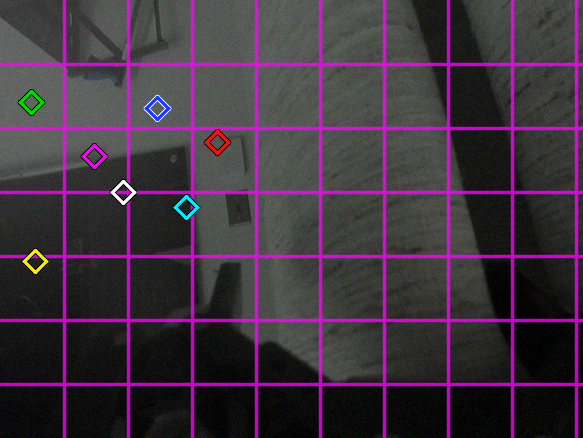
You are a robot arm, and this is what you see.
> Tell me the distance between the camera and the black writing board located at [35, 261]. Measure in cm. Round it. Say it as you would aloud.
one hundred forty-six centimetres
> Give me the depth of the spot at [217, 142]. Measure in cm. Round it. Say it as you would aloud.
one hundred fifty-three centimetres
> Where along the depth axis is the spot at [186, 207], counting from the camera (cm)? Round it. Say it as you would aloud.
one hundred forty-six centimetres
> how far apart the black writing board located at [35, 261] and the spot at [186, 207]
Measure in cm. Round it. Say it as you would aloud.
fifty-four centimetres
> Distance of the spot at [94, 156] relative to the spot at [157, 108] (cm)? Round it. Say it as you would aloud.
twenty-eight centimetres
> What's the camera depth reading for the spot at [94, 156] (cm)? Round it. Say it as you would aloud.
one hundred fifty-five centimetres
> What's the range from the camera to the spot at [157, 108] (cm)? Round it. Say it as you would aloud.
one hundred fifty-seven centimetres
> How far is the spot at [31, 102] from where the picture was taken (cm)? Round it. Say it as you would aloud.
one hundred sixty-four centimetres
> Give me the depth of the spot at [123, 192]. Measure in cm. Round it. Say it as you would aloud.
one hundred forty-nine centimetres
